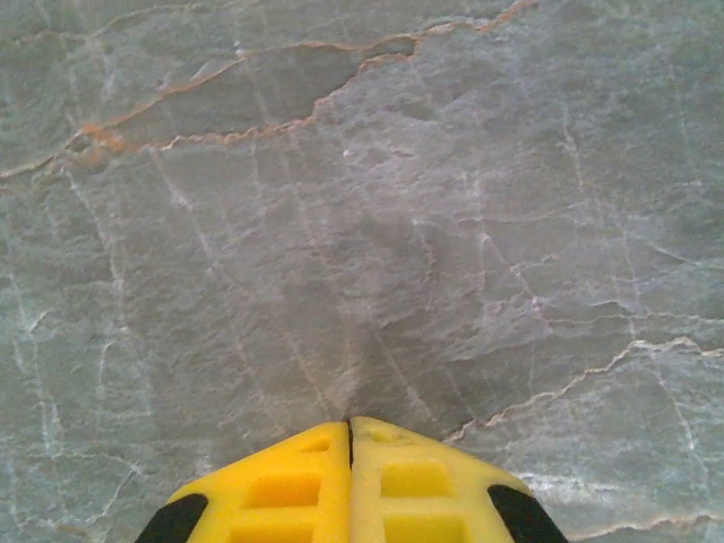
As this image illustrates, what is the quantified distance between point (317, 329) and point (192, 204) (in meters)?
0.038

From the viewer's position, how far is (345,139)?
0.308 feet

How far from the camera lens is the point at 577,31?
0.093 meters

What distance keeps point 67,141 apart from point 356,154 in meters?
0.063

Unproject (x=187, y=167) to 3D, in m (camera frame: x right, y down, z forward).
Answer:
(-0.036, -0.022, 0.094)

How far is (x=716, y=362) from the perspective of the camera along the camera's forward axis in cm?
9.1

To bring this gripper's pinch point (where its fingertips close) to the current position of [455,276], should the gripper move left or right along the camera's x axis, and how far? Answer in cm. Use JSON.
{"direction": "right", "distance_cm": 1.9}

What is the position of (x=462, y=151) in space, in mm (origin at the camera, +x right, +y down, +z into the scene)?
(22, -25, 93)

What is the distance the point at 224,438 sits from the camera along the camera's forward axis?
0.094 metres

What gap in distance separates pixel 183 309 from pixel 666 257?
102 mm

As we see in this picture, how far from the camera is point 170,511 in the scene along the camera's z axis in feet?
0.193

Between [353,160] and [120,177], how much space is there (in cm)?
5.0

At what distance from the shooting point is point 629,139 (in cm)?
9.2

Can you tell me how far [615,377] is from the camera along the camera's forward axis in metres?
0.092

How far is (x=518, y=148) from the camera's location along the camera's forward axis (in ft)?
0.305

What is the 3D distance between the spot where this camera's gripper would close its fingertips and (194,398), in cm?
3.6

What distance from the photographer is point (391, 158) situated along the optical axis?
0.307 ft

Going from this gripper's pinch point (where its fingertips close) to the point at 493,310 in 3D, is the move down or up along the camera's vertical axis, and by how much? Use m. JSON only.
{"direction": "up", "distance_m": 0.027}

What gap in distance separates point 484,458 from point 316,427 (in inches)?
1.44

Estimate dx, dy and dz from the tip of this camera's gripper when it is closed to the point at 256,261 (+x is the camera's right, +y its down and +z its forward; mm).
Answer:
(-22, -37, 0)

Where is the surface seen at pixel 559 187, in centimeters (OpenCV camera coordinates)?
(4.2, -1.8, 9.3)

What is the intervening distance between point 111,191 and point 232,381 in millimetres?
48
